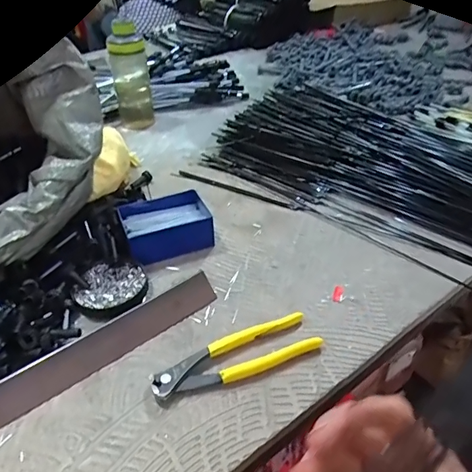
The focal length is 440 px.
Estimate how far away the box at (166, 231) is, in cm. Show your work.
Edge pixels: (126, 237), (211, 214)
Actual size parallel to the image plane ≈ 11.5 cm
Size in pixels = √((211 − 126)² + (237 − 214)²) = 88 px
Distance from the camera = focal length × actual size ÷ size in pixels = 440 × 11.5 ÷ 88 = 57.5 cm
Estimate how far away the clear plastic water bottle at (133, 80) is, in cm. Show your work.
Edge pixels: (121, 17), (139, 129)
Actual size parallel to the image plane ≈ 22.0 cm
Size in pixels = √((139 − 121)² + (129 − 17)²) = 113 px
Distance from the camera = focal length × actual size ÷ size in pixels = 440 × 22.0 ÷ 113 = 85.7 cm
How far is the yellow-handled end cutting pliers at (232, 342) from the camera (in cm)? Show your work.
Edge pixels: (156, 397), (321, 337)
Actual size parallel to the image plane ≈ 16.6 cm
Size in pixels = √((321 − 156)² + (397 − 337)²) = 176 px
Distance from the camera = focal length × actual size ÷ size in pixels = 440 × 16.6 ÷ 176 = 41.5 cm
